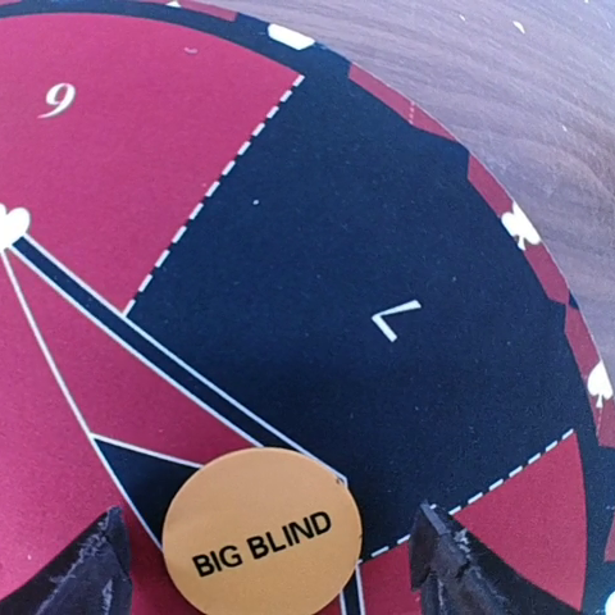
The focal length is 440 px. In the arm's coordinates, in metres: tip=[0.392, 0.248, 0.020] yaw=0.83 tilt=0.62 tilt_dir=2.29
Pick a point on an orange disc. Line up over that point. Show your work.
Orange disc: pixel (263, 532)
Going straight down, the gripper lands at: (273, 534)
Error right in the image ≈ -0.002 m
Error up in the image ≈ 0.001 m
Image right, in the arm's axes = (cos(yaw), sin(yaw)) = (cos(0.83), sin(0.83)) = (0.675, 0.738)
Image up, in the arm's axes = (-sin(yaw), cos(yaw)) = (-0.738, 0.675)
Move = error right × image right + error up × image up = -0.002 × (0.675, 0.738) + 0.001 × (-0.738, 0.675) = (-0.002, -0.001) m
Target = tip + move = (0.392, 0.248) + (-0.002, -0.001) = (0.390, 0.247) m
Distance to move = √((-0.002)² + (-0.001)²) = 0.002 m
Already lined up (within 0.02 m)? 0.002 < 0.02, so yes
